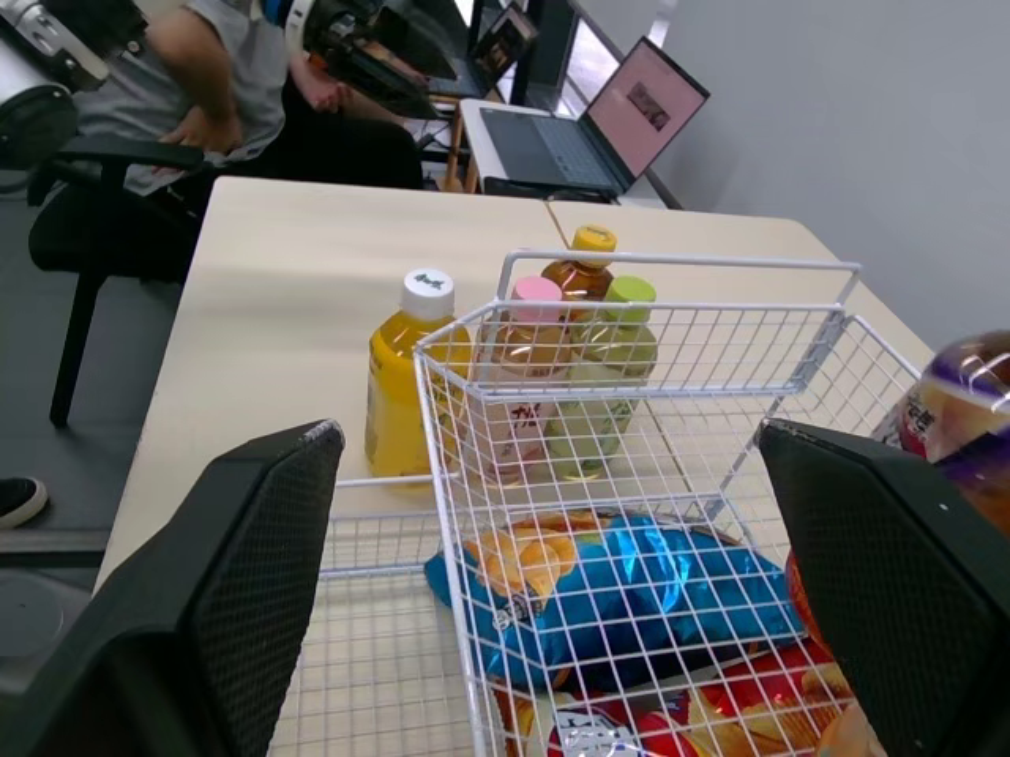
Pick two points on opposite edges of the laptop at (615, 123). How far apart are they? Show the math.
True size: about 41.9 cm
Opposite edges: (508, 173), (700, 85)
Size in pixels = sqrt((700 - 508)^2 + (173 - 85)^2) = 211 px
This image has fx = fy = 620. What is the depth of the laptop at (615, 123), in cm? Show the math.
Depth = focal length * true size / size in pixels = 620 * 41.9 / 211 = 123.1 cm
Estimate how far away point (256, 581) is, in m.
0.068
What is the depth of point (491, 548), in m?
0.361
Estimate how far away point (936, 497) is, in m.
0.069
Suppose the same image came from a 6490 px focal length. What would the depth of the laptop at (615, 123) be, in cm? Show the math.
Depth = focal length * true size / size in pixels = 6490 * 41.9 / 211 = 1288.8 cm
